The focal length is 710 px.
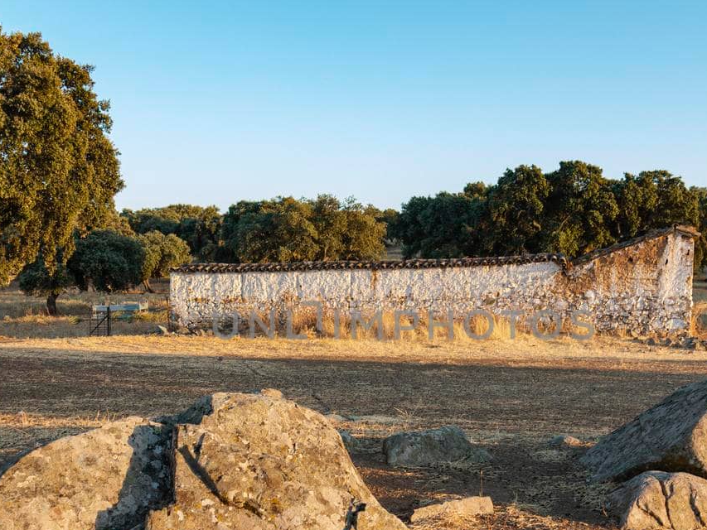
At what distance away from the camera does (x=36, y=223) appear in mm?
20617

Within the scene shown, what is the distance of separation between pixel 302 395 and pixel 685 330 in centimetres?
1639

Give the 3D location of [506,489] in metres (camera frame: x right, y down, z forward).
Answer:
(1.31, 1.94, 5.92)

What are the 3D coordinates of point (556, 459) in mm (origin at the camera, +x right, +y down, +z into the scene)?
(2037, 1949, 6886)

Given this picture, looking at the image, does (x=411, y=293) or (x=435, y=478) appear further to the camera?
(x=411, y=293)

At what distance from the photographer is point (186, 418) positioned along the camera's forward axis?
5.23 meters

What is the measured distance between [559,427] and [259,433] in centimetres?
525

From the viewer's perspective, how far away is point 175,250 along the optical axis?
2040 inches

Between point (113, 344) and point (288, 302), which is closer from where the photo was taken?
point (113, 344)

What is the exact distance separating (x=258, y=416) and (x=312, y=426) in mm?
428

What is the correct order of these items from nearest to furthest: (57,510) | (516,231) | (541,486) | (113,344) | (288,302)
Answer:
(57,510) < (541,486) < (113,344) < (288,302) < (516,231)

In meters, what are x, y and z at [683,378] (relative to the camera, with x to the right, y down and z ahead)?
(6.79, 2.35, 14.10)

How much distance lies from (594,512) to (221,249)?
54618 millimetres

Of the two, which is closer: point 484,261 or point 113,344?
point 113,344

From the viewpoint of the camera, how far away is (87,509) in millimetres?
4728

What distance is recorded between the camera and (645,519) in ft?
15.8

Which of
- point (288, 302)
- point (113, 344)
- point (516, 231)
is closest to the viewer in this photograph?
point (113, 344)

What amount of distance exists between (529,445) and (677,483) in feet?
8.47

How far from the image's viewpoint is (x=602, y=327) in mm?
23426

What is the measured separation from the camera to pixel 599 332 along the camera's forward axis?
920 inches

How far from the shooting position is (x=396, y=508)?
5390 millimetres

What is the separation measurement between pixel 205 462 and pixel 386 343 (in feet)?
54.2

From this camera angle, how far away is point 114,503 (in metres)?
4.81
